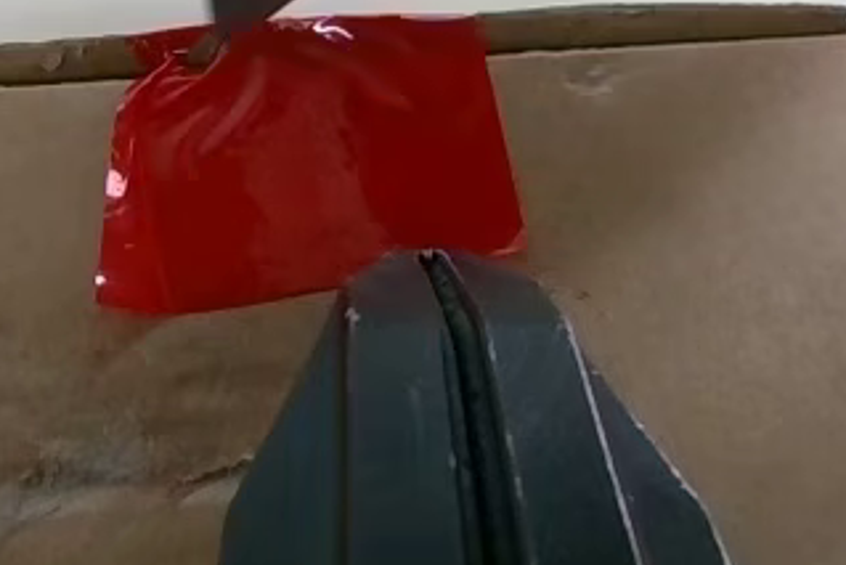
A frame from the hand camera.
### Looking at the picture, what's the actual width of the red tape at (308, 155) in millimeters? Tell me briefly.
The width across the red tape at (308, 155) works out to 43 millimetres.

### Please tell me the depth of the red tape at (308, 155) as seen from the camera. In millimeters, please. Tell me briefly.
The red tape at (308, 155) sits 115 millimetres from the camera.

